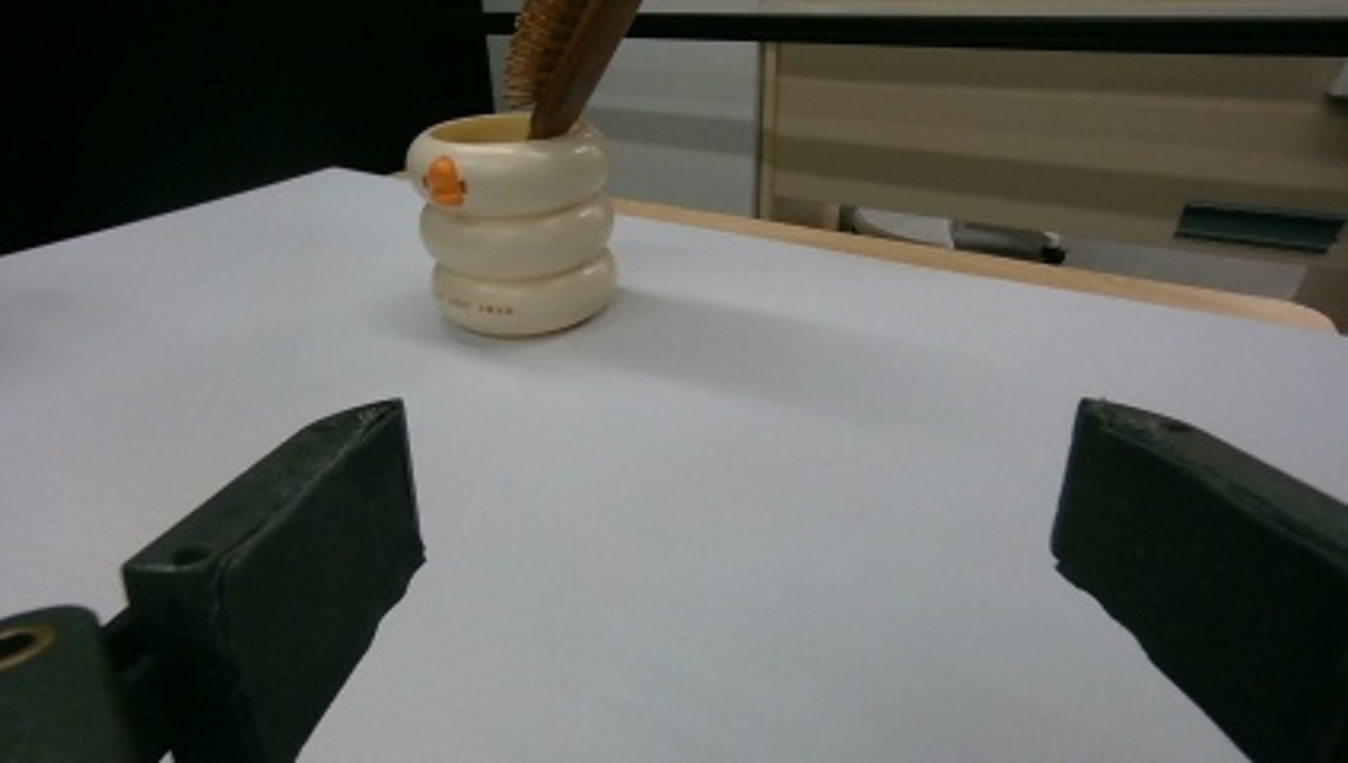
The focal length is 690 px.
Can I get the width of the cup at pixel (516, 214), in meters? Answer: 0.099
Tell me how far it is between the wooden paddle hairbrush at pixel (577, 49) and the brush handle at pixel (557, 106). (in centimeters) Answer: 2.8
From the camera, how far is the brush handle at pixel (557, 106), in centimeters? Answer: 31.6
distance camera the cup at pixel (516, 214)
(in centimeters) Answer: 33.1
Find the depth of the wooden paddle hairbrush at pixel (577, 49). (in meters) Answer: 0.298
